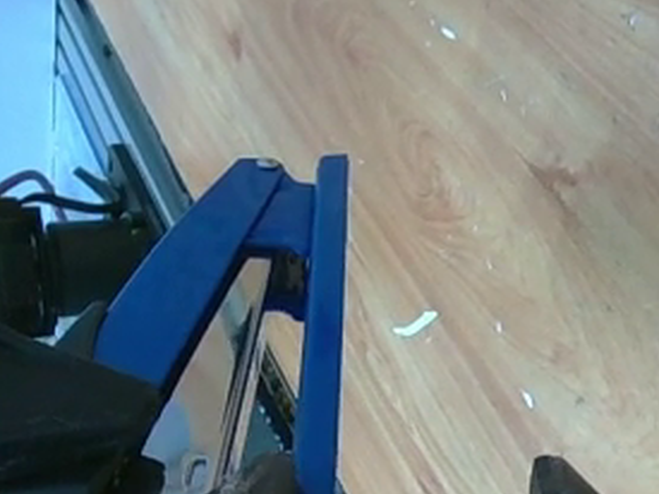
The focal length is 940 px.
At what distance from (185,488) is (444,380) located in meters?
0.18

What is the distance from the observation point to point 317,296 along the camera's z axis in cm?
20.1

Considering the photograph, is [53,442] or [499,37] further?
[499,37]

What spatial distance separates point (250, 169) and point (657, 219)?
110mm

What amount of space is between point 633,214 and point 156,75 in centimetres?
43.4

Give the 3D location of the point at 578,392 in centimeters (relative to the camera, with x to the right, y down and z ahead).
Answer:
(7.5, 4.3, 27.1)

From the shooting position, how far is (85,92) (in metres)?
0.80

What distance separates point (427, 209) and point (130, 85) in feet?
1.36

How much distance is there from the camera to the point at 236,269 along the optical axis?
0.717 feet

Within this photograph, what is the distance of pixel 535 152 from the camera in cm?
28.3

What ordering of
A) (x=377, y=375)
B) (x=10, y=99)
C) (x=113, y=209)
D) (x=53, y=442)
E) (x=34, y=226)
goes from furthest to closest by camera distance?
(x=10, y=99)
(x=113, y=209)
(x=34, y=226)
(x=377, y=375)
(x=53, y=442)

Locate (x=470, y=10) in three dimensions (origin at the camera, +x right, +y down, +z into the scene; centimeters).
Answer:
(4.6, -7.6, 30.9)

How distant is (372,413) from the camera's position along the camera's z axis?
0.40 meters

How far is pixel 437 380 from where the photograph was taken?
0.34 m

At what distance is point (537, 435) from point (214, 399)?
0.14 m

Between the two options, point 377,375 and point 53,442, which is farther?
point 377,375

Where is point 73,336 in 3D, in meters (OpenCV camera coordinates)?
(-0.051, 0.018, 0.193)

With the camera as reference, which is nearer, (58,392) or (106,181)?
(58,392)

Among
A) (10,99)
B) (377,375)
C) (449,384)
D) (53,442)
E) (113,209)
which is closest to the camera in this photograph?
(53,442)

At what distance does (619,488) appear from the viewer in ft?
0.84

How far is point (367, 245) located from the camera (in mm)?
386

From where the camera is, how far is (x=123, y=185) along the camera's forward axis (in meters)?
0.69

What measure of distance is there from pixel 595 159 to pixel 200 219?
0.11m
